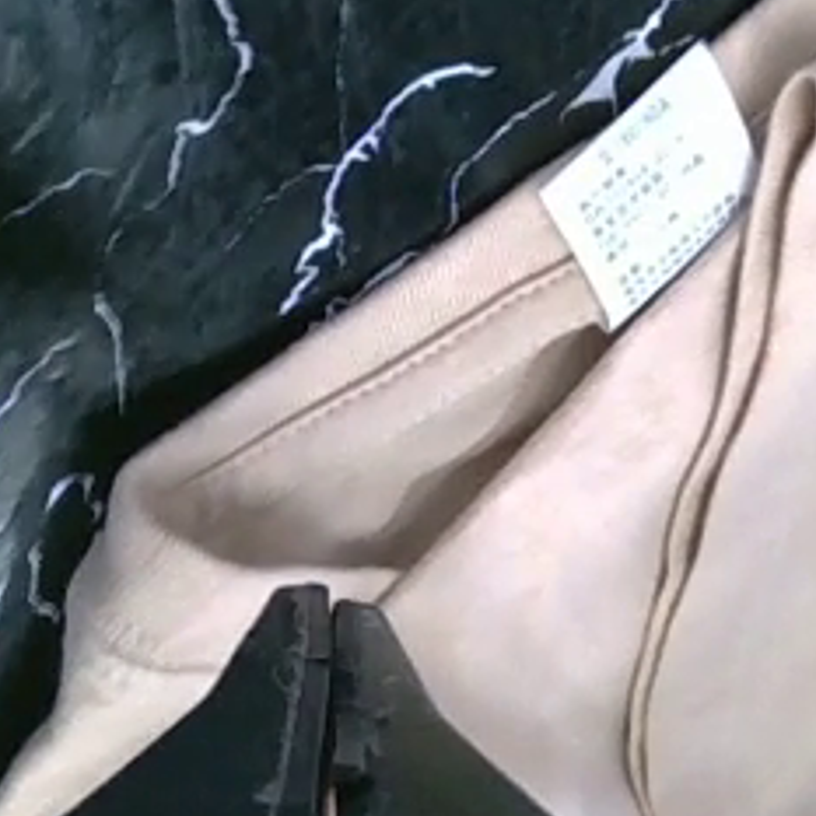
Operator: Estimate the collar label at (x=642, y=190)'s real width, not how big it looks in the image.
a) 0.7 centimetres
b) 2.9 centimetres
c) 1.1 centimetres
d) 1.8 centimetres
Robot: b) 2.9 centimetres
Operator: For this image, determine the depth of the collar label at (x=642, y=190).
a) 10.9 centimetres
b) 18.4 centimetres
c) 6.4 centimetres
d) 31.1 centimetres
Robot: b) 18.4 centimetres
